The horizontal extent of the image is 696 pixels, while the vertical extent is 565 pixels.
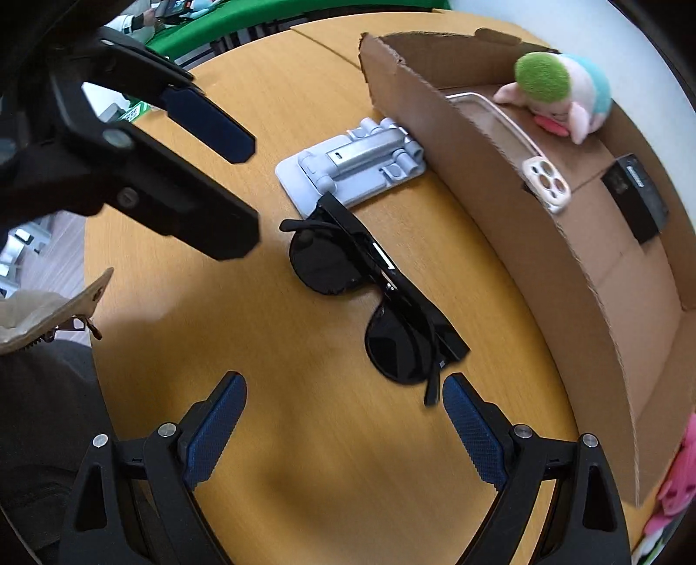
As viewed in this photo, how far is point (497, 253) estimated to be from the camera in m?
0.164

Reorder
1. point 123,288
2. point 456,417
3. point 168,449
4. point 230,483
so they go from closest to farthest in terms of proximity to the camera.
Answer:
1. point 168,449
2. point 456,417
3. point 230,483
4. point 123,288

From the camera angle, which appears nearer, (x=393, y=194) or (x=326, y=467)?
(x=326, y=467)

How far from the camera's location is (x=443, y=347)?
14.8 centimetres

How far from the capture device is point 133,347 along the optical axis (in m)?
0.164

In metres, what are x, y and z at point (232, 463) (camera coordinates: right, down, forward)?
(-0.077, 0.112, 0.145)

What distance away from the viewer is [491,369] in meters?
0.151

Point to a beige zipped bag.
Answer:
(44,312)

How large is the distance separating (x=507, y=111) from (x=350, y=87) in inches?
6.93

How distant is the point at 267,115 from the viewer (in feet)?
0.696

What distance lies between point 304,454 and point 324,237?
140 millimetres

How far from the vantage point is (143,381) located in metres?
0.158

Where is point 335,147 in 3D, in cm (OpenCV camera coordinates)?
(-0.7, -11.2, 17.2)

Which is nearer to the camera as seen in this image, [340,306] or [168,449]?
[168,449]

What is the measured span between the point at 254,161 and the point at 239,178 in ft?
0.068

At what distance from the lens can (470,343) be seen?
156mm

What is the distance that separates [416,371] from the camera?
15.1 centimetres
